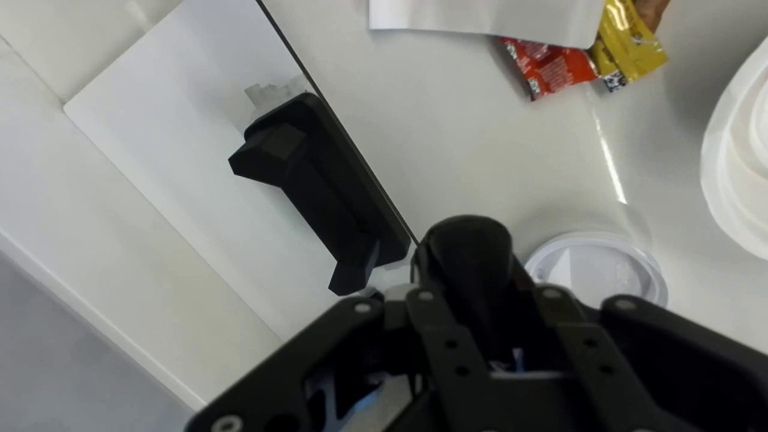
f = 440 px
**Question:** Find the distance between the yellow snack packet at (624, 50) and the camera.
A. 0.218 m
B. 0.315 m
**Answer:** A

